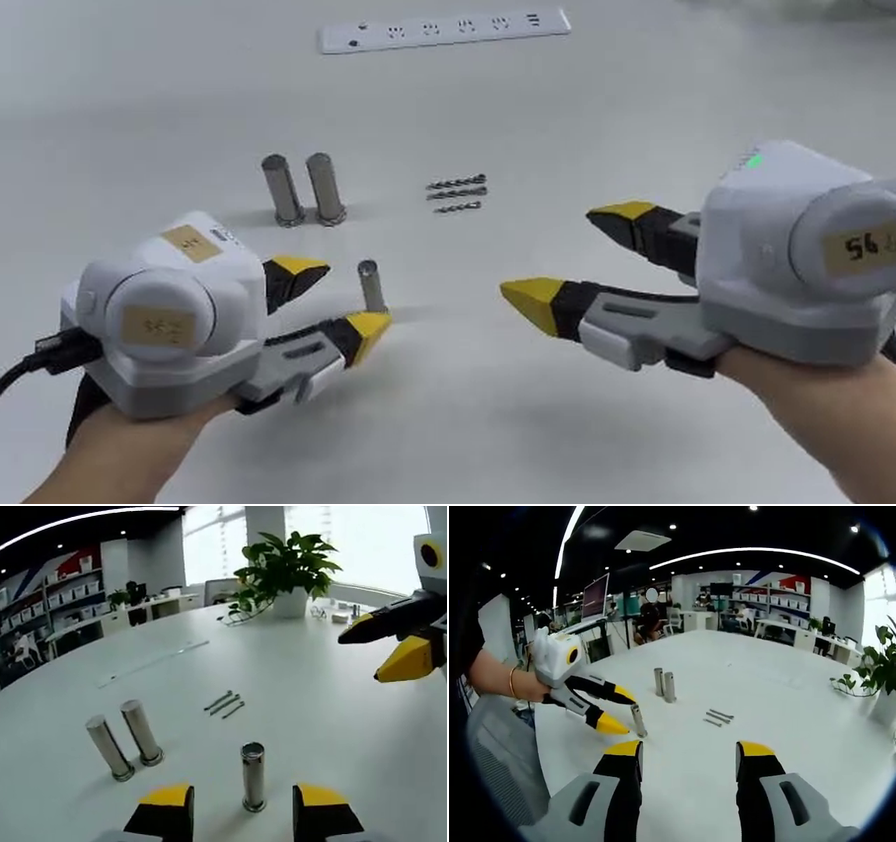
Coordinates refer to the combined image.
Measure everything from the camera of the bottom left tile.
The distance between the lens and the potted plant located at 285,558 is 660 millimetres.
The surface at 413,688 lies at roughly 253 millimetres from the camera.
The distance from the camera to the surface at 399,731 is 177 millimetres.
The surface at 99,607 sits 4108 millimetres from the camera.
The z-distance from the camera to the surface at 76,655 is 658 millimetres.
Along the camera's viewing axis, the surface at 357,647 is 443 millimetres out.
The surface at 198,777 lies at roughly 168 millimetres from the camera.
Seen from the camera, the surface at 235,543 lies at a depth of 2914 millimetres.
